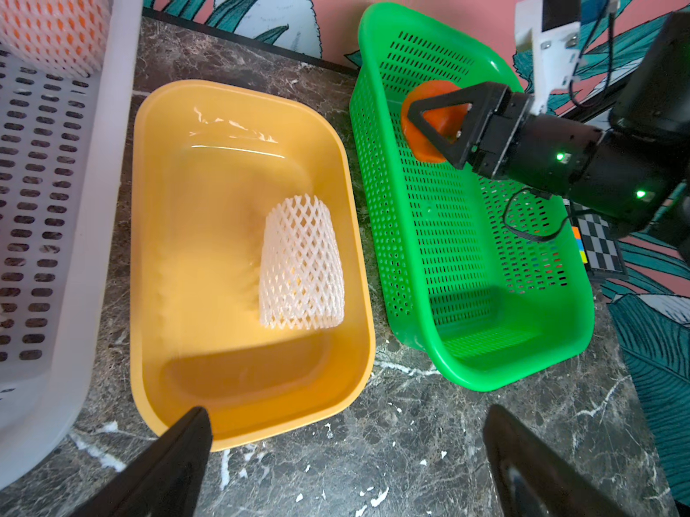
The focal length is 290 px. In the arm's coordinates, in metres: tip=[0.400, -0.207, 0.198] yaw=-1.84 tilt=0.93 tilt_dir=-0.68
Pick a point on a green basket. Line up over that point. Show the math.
Green basket: pixel (487, 296)
Going straight down, the gripper lands at: (243, 392)
Gap right in the picture ≈ 0.311 m
Gap up in the picture ≈ 0.107 m
Picture right, in the arm's axes = (cos(yaw), sin(yaw)) = (cos(-1.84), sin(-1.84)) = (-0.266, -0.964)
Picture up, in the arm's axes = (-sin(yaw), cos(yaw)) = (0.964, -0.266)
Move = gap right · picture right + gap up · picture up = 0.311 · (-0.266, -0.964) + 0.107 · (0.964, -0.266) = (0.020, -0.328) m
Target = tip + move = (0.400, -0.207) + (0.020, -0.328) = (0.420, -0.535) m
Length of the move = √(0.020² + (-0.328)²) = 0.329 m
Lined up to begin with (within 0.02 m)? 0.329 ≥ 0.02, so no
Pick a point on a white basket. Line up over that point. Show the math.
White basket: pixel (26, 151)
Going straight down, the gripper lands at: (243, 392)
Gap right in the picture ≈ -0.173 m
Gap up in the picture ≈ 0.157 m
Picture right, in the arm's axes = (cos(yaw), sin(yaw)) = (cos(-1.84), sin(-1.84)) = (-0.266, -0.964)
Picture up, in the arm's axes = (-sin(yaw), cos(yaw)) = (0.964, -0.266)
Move = gap right · picture right + gap up · picture up = -0.173 · (-0.266, -0.964) + 0.157 · (0.964, -0.266) = (0.197, 0.125) m
Target = tip + move = (0.400, -0.207) + (0.197, 0.125) = (0.597, -0.082) m
Length of the move = √(0.197² + 0.125²) = 0.233 m
Lined up to begin with (within 0.02 m)? 0.233 ≥ 0.02, so no
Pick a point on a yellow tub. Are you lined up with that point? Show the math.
Yellow tub: pixel (233, 150)
Going straight down, the gripper lands at: (243, 392)
Gap right in the picture ≈ -0.034 m
Gap up in the picture ≈ 0.205 m
Picture right, in the arm's axes = (cos(yaw), sin(yaw)) = (cos(-1.84), sin(-1.84)) = (-0.266, -0.964)
Picture up, in the arm's axes = (-sin(yaw), cos(yaw)) = (0.964, -0.266)
Move = gap right · picture right + gap up · picture up = -0.034 · (-0.266, -0.964) + 0.205 · (0.964, -0.266) = (0.207, -0.022) m
Target = tip + move = (0.400, -0.207) + (0.207, -0.022) = (0.607, -0.229) m
Length of the move = √(0.207² + (-0.022)²) = 0.208 m
Lined up (within 0.02 m)? 0.208 ≥ 0.02, so no
